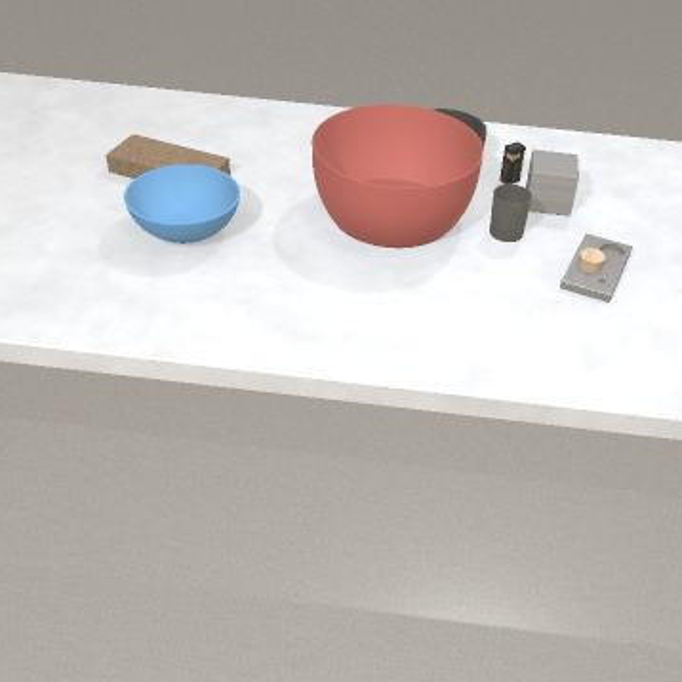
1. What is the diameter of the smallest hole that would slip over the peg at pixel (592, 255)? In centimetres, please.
Around 3 centimetres
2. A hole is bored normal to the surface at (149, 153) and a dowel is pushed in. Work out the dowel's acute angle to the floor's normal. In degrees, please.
Around 1°
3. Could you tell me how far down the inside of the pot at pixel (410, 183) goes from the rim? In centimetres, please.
Around 9 centimetres
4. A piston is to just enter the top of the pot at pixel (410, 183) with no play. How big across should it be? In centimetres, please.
Around 20 centimetres
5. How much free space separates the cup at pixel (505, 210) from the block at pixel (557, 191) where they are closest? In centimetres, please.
Around 4 centimetres
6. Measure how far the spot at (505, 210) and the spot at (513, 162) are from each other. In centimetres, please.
Around 14 centimetres
